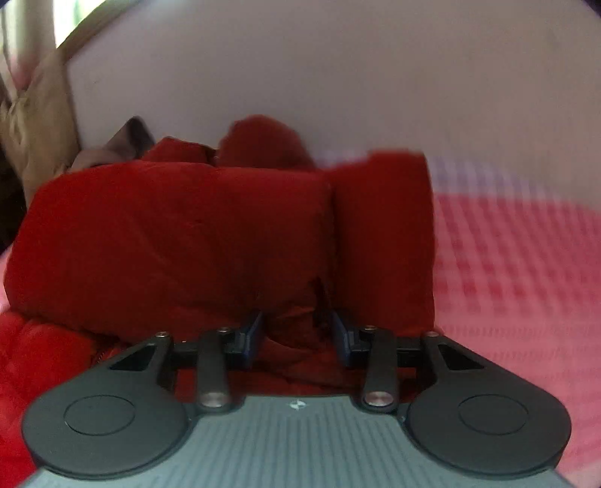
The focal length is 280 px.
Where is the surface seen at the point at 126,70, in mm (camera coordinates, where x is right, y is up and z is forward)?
(-335, 359, 392)

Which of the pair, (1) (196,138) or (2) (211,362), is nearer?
(2) (211,362)

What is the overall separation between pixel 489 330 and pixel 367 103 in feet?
0.942

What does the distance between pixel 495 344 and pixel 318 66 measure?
1.174 feet

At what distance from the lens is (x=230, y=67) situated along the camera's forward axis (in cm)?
34.0

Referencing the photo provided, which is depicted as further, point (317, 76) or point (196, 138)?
point (196, 138)

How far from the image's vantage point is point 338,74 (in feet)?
0.981

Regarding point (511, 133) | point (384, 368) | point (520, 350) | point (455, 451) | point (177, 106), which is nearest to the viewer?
point (455, 451)

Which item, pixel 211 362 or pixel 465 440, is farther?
pixel 211 362

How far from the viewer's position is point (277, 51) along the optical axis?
304 millimetres

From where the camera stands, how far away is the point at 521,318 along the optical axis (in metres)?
0.176

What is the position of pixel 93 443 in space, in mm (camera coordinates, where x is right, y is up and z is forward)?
(-39, -37, 33)

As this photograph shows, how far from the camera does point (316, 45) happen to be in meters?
0.284

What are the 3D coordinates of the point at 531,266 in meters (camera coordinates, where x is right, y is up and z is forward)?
(0.238, -0.015, 0.210)

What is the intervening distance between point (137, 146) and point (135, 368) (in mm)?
550

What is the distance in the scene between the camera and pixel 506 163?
27.5cm

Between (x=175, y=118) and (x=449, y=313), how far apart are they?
0.506 meters

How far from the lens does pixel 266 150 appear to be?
0.291 metres

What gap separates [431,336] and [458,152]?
307 mm

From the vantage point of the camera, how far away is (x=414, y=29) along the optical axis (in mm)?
227

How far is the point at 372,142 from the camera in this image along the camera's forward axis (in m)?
0.337

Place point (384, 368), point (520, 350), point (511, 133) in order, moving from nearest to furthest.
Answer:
point (384, 368)
point (520, 350)
point (511, 133)

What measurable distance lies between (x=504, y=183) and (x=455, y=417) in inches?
14.38
